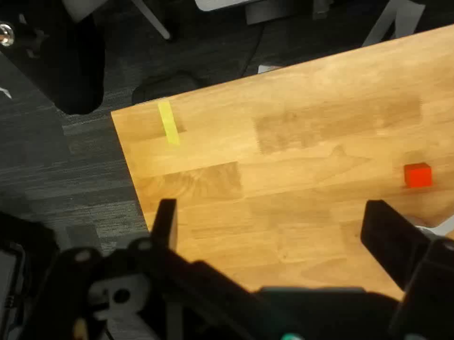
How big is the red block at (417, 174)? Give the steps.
Physical size ~ 3.9 cm
Edges: (417, 163), (418, 187)
Size in the image = sqrt((418 - 417)**2 + (187 - 163)**2) = 24 px
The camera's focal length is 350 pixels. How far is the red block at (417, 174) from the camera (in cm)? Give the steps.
Distance from the camera = focal length * physical size / size in the image = 350 * 3.9 / 24 = 56.9 cm
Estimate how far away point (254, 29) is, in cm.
128.3
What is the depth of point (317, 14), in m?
0.550
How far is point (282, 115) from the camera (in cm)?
62.2
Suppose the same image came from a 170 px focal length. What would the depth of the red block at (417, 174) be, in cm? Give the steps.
Distance from the camera = focal length * physical size / size in the image = 170 * 3.9 / 24 = 27.6 cm
